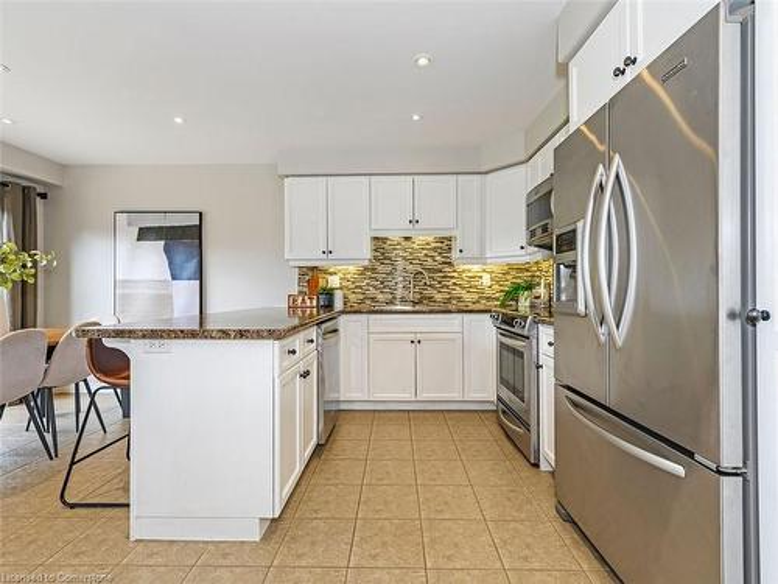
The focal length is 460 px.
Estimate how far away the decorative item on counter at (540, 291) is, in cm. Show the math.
Opposite edges: (542, 276), (541, 311)
Physical span ≈ 30.3 cm
Span in the image = √((542 - 541)² + (311 - 276)²) = 35 px
Distance = focal length · physical span / span in the image = 460 · 30.3 / 35 = 398.2 cm
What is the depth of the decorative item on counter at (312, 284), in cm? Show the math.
Opposite edges: (312, 267), (312, 297)
Physical span ≈ 29.0 cm
Span in the image = 297 - 267 = 30 px
Distance = focal length · physical span / span in the image = 460 · 29.0 / 30 = 444.7 cm
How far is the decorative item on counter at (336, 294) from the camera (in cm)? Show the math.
Opposite edges: (332, 274), (340, 310)
Physical span ≈ 37.0 cm
Span in the image = √((340 - 332)² + (310 - 274)²) = 37 px
Distance = focal length · physical span / span in the image = 460 · 37.0 / 37 = 460.0 cm
